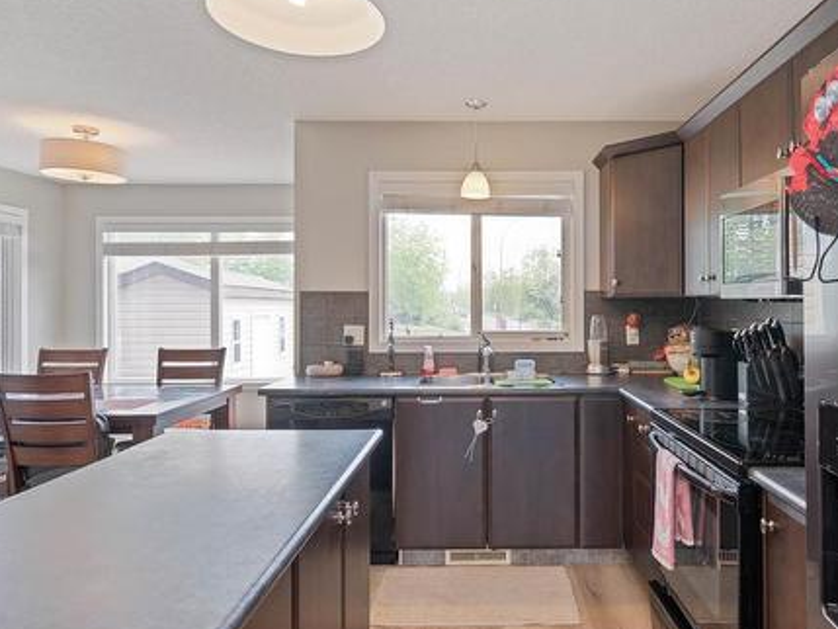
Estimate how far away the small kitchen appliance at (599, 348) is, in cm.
345.5
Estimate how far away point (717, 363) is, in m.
2.617
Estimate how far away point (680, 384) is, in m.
2.864
